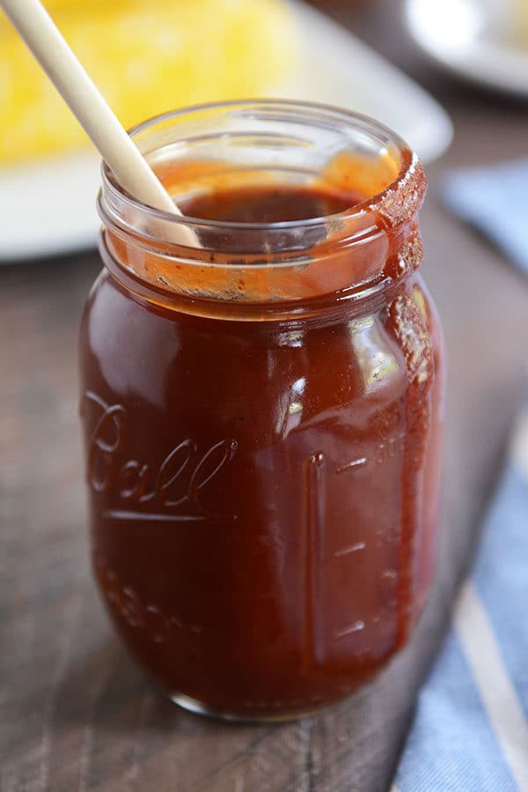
**Question:** Please tell me how long the jar rim is. Measure in m.
**Answer:** 0.068

**Question:** Can you tell whether the glass jar at 265,414 is broader than 0.11m?
**Answer:** No.

**Question:** Quick question, how long is the glass jar at 265,414, in m?
**Answer:** 0.137

